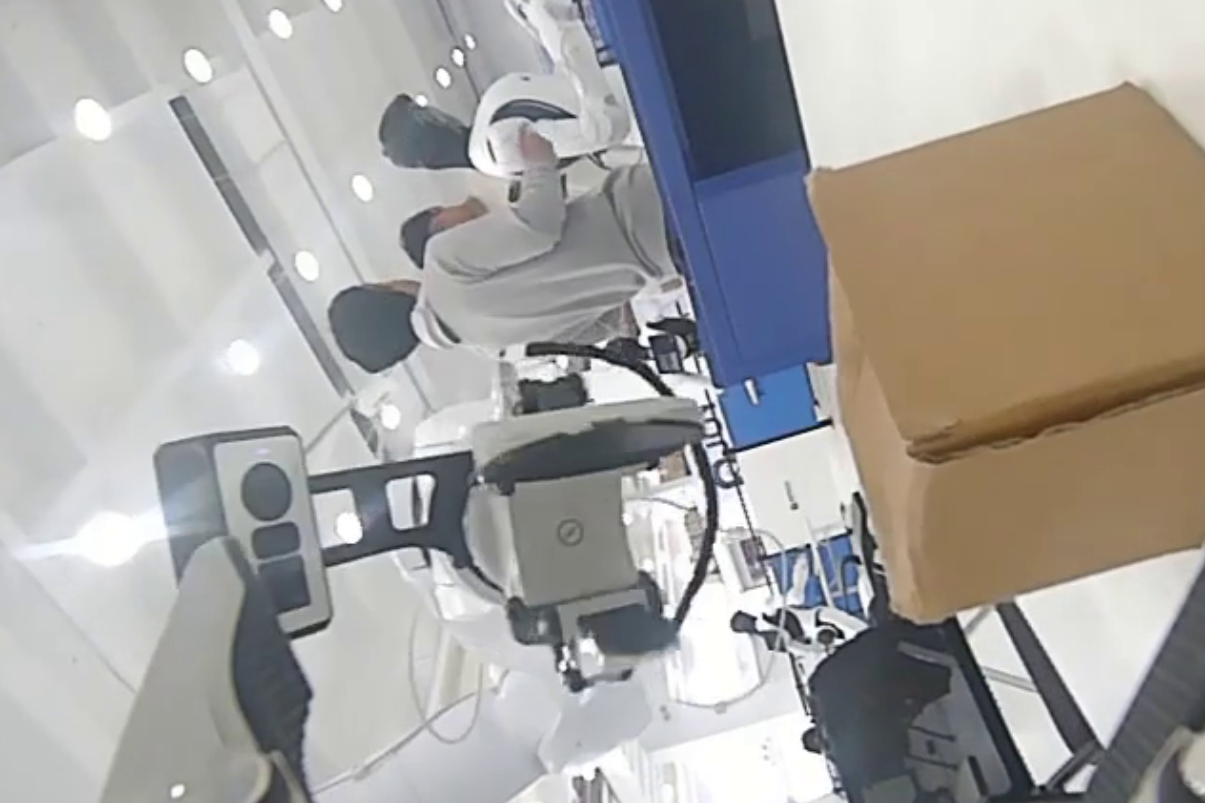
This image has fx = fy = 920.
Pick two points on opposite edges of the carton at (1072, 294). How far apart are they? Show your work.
Physical span ~ 10.3 cm
Edges: (1022, 117), (1147, 559)
Apparent span = sqrt((1147 - 1022)**2 + (559 - 117)**2) = 459 px
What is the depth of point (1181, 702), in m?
0.086
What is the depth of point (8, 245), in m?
4.426
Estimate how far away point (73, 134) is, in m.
4.885
